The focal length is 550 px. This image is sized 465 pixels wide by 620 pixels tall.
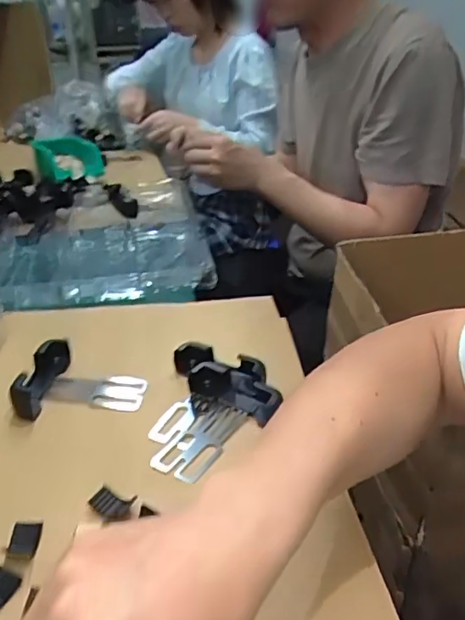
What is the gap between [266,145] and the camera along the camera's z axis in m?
1.432

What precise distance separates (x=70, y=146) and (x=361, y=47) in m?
0.652

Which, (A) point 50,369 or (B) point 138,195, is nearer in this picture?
(A) point 50,369

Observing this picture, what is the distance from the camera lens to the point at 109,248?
33.65 inches

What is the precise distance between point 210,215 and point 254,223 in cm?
12.0

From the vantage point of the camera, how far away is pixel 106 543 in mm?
252

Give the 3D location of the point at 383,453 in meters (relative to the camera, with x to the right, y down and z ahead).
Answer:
(0.097, 0.093, 0.356)

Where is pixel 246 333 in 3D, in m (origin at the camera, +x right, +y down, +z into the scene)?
(0.016, 0.028, 0.647)

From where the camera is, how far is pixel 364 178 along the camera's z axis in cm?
88.4

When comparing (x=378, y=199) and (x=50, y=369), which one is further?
(x=378, y=199)

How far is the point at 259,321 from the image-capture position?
2.206 feet

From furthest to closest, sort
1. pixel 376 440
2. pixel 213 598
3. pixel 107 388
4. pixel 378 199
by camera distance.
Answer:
pixel 378 199 → pixel 107 388 → pixel 376 440 → pixel 213 598

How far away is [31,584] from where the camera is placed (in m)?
0.366

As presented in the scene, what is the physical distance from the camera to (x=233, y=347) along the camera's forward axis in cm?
63.0

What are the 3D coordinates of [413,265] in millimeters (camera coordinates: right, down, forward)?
(278, -67, 847)

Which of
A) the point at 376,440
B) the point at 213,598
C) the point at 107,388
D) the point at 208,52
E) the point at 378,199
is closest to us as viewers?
the point at 213,598

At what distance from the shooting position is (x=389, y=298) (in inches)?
34.22

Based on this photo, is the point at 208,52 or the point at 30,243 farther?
the point at 208,52

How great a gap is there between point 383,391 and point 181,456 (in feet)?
0.663

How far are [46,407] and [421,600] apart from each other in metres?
0.487

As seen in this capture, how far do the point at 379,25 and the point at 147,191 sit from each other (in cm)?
46.9

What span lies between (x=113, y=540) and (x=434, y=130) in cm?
74.3

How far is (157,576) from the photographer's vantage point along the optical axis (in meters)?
0.234
